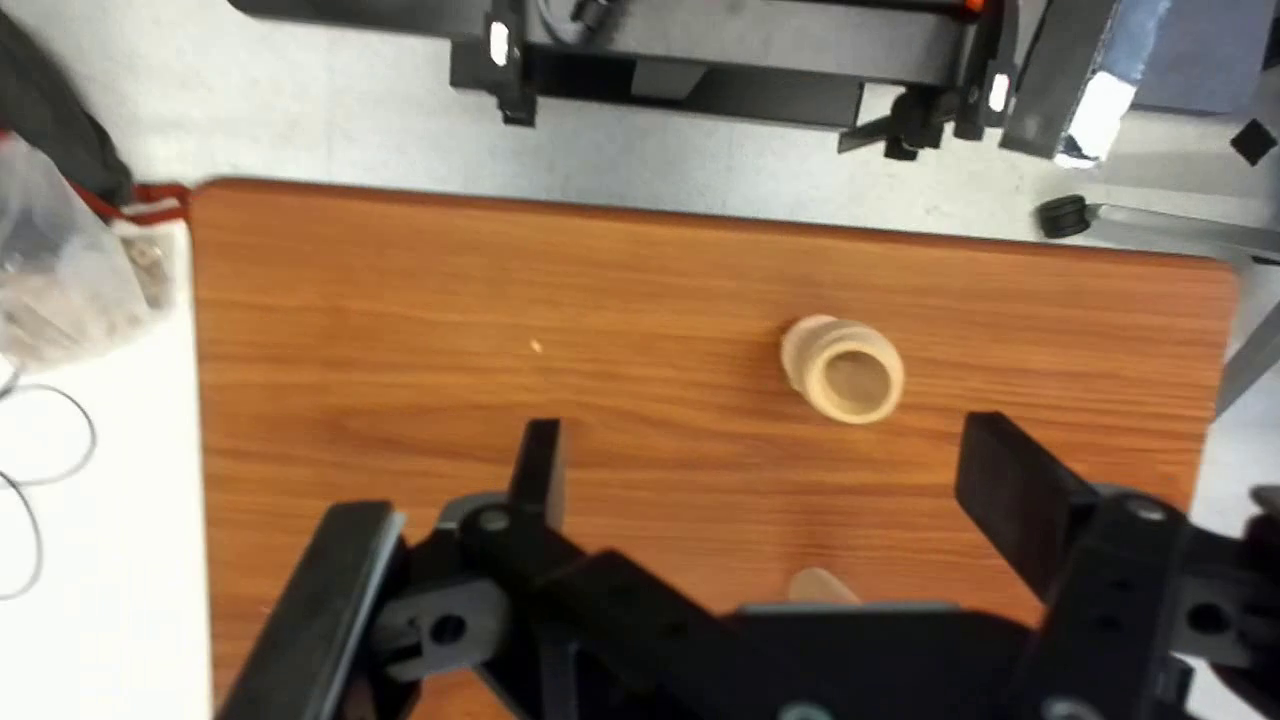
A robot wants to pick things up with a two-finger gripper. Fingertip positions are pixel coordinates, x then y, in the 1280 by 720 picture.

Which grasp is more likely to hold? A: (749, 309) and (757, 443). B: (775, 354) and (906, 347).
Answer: B

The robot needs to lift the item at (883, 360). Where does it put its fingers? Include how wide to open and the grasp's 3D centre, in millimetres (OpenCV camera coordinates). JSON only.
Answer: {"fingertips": [[801, 419], [880, 310]], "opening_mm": 69, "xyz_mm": [105, 2, 382]}

